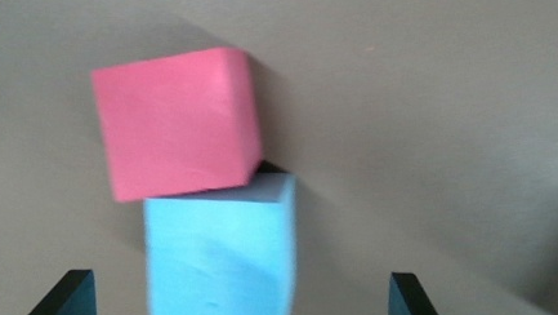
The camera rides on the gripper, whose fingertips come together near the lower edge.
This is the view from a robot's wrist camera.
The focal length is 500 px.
Along the tool axis, the blue block at (222, 244) sits beyond the tool tip by 5.4 centimeters.
Getting the TCP in line with the pink block at (179, 118) takes 3.0 centimeters left and 5.5 centimeters up.
The approach-axis offset between the TCP and the pink block at (179, 118) is 5.4 centimeters.
With respect to the gripper tips, the lateral displacement of the blue block at (222, 244) is 1.2 centimeters left.
